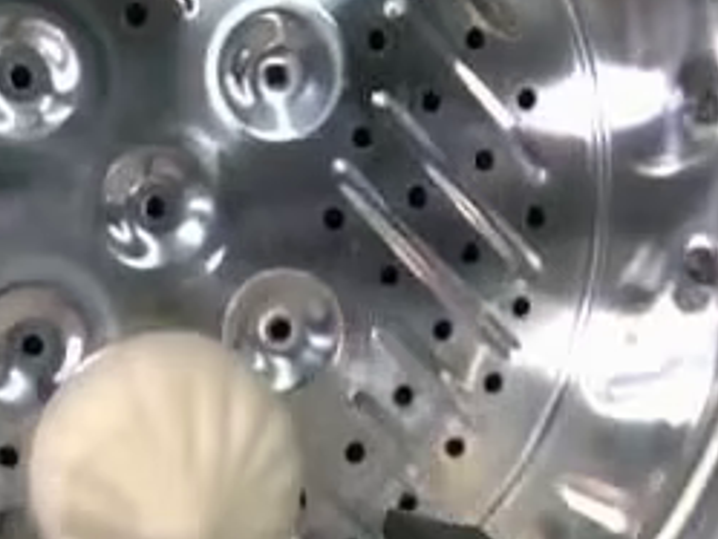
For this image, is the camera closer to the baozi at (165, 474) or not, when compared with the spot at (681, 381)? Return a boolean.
true

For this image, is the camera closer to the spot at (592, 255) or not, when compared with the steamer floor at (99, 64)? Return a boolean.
false

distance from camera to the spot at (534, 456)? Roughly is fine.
0.32 m, roughly.

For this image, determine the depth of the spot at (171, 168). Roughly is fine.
Close to 0.27 m.

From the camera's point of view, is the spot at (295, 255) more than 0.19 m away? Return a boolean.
true

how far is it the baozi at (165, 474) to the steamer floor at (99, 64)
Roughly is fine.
Around 0.11 m.

